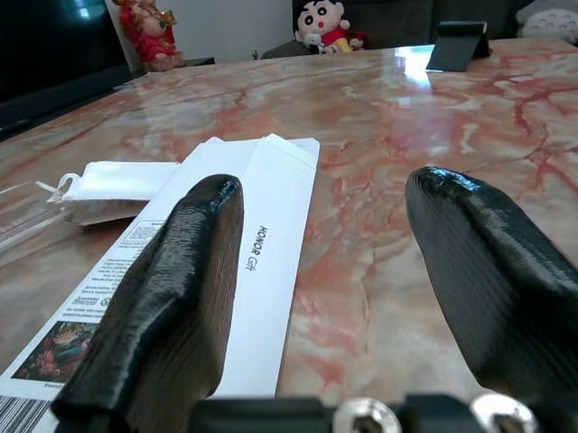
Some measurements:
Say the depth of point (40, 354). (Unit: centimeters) 16.1
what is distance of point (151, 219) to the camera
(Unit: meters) 0.239
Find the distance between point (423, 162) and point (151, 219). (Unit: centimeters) 23.5
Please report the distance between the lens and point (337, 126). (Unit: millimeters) 435
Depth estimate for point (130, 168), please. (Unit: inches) 14.4
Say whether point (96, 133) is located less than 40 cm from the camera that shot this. No
